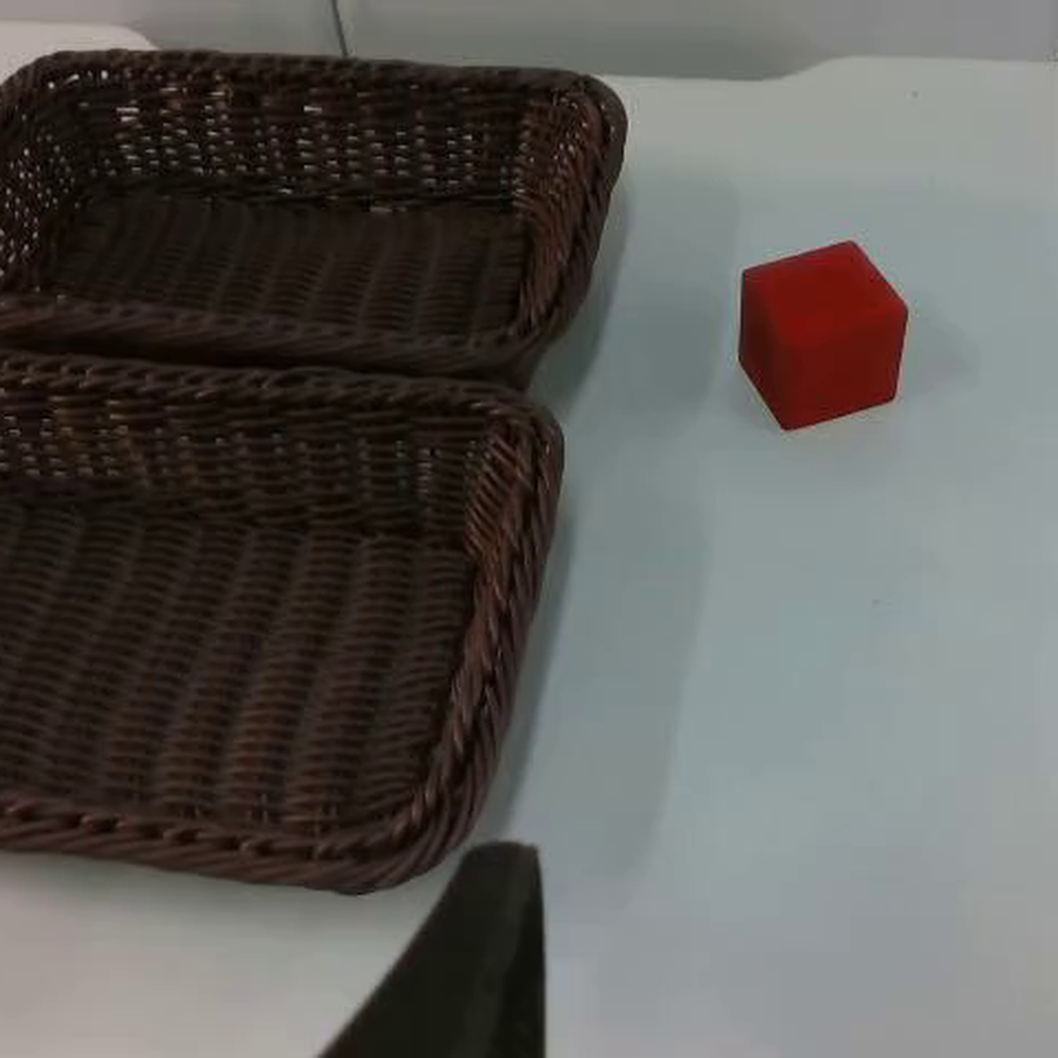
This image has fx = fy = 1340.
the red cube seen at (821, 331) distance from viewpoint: 510 mm.
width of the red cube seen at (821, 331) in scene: 73 mm.
